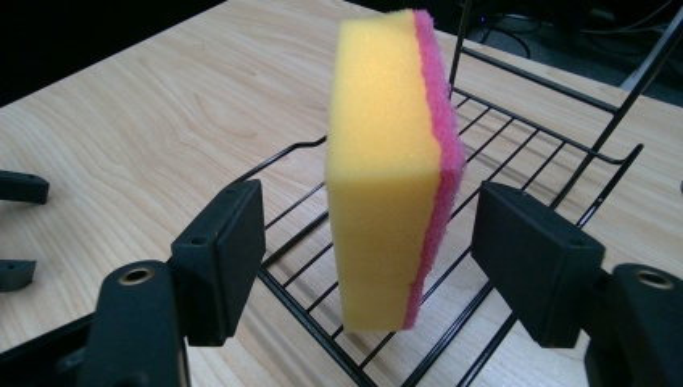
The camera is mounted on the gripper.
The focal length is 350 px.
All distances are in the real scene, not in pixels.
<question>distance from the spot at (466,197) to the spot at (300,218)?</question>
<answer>The distance is about 0.116 metres.</answer>
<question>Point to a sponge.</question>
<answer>(395,170)</answer>
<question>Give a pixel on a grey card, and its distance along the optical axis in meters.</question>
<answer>I can't find the grey card in this picture.</answer>
